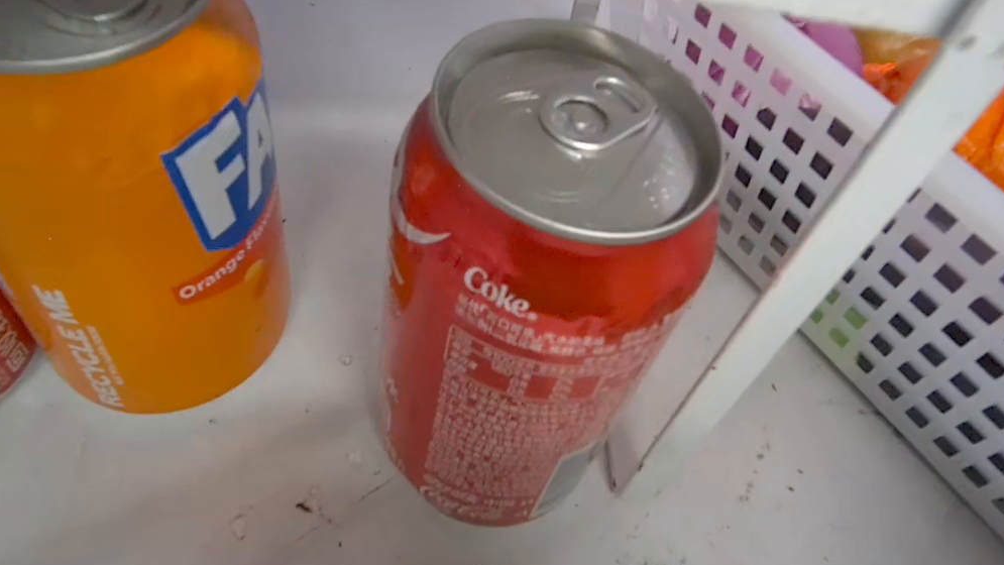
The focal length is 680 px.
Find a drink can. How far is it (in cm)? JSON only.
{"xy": [556, 176], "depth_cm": 11.5}
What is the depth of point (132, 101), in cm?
11.6
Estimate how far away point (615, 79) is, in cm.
13.2
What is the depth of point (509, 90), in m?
0.126
